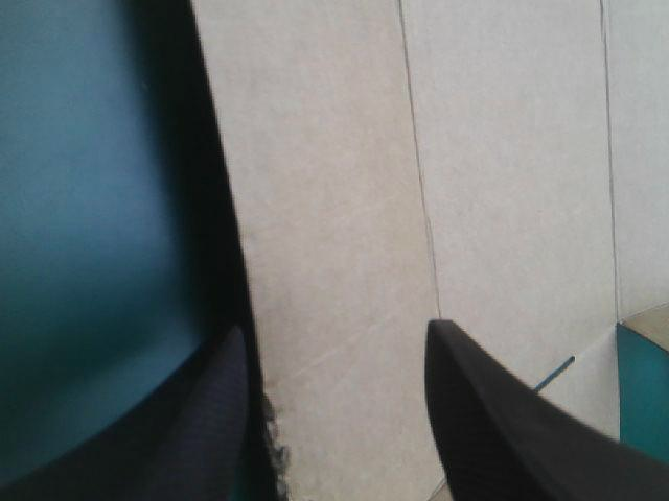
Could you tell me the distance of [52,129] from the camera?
0.121m

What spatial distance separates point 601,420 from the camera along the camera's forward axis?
1.001 feet

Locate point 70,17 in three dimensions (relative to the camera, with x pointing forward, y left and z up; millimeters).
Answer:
(124, 62, 50)

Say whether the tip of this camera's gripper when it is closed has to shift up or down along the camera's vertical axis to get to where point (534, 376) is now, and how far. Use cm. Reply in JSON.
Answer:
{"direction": "down", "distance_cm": 4.4}

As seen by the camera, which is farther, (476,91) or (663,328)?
(663,328)

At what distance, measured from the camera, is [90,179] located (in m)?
0.126

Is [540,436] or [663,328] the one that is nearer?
[540,436]

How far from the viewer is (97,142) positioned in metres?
0.126

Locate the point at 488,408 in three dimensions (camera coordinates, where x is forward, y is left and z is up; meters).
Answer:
(0.080, -0.024, -0.028)

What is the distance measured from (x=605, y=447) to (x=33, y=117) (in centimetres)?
12.7

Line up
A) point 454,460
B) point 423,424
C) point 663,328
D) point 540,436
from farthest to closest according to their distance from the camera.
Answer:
1. point 663,328
2. point 423,424
3. point 454,460
4. point 540,436

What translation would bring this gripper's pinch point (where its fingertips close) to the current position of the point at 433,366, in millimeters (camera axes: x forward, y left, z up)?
(-10, -20, 1)

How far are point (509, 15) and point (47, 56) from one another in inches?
7.13

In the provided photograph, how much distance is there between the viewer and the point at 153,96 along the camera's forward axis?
0.133 metres

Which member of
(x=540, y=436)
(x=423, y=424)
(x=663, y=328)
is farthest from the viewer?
(x=663, y=328)

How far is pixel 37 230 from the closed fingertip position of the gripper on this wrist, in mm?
75

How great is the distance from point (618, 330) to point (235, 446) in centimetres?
27.5

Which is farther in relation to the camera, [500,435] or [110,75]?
[110,75]

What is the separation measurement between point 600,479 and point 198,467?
58mm

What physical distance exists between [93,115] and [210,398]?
76mm

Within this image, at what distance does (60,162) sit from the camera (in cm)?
12.2

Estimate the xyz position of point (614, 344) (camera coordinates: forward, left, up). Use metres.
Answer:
(0.306, -0.166, -0.071)

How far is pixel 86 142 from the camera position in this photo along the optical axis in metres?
0.125

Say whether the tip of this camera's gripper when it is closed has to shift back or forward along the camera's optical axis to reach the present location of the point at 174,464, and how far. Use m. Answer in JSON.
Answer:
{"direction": "back", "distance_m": 0.049}

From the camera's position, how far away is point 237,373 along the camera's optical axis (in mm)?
108

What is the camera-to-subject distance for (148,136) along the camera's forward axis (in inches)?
5.25

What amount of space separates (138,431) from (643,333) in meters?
0.309
